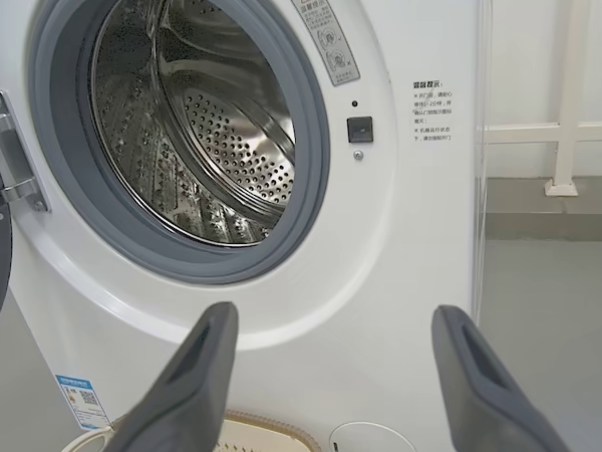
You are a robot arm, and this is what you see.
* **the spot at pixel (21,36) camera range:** 491 millimetres
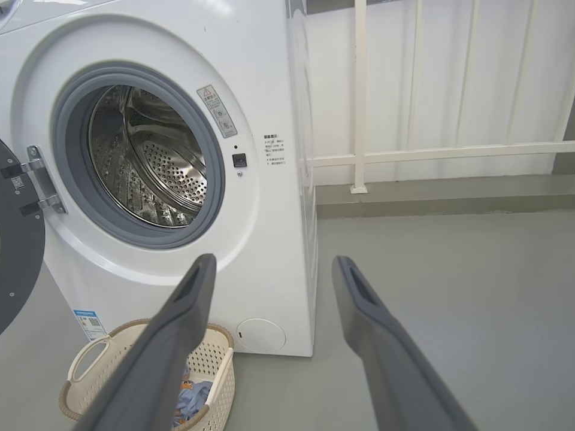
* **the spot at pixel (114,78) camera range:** 432 millimetres
